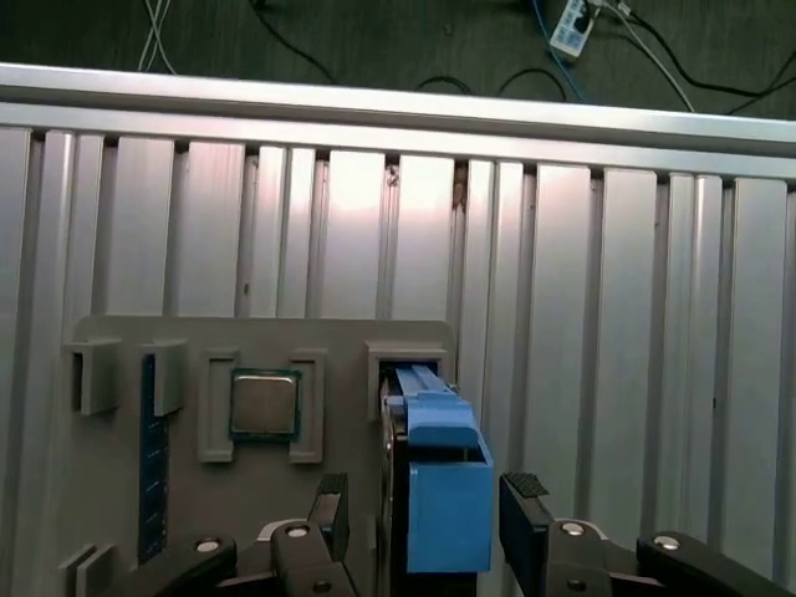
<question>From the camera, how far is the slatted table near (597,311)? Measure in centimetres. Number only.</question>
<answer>28.7</answer>
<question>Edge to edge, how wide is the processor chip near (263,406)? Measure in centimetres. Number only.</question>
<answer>3.6</answer>
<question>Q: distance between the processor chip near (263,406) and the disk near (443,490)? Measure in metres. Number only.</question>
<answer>0.158</answer>
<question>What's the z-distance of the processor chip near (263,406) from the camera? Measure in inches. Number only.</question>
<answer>10.1</answer>
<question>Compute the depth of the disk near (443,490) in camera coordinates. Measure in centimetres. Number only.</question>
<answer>11.9</answer>
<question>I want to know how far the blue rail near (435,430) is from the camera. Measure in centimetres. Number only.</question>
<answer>11.7</answer>
